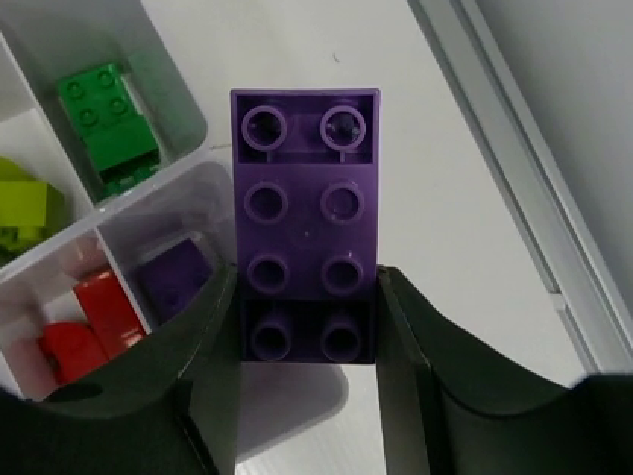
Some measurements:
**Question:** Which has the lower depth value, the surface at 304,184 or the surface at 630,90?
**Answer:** The surface at 304,184.

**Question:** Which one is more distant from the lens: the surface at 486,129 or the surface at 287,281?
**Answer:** The surface at 486,129.

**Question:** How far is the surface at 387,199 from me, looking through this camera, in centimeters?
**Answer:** 35.4 cm.

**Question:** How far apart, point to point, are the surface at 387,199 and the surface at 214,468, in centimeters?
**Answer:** 27.0 cm.

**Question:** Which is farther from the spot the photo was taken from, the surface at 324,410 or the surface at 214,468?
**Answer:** The surface at 324,410.

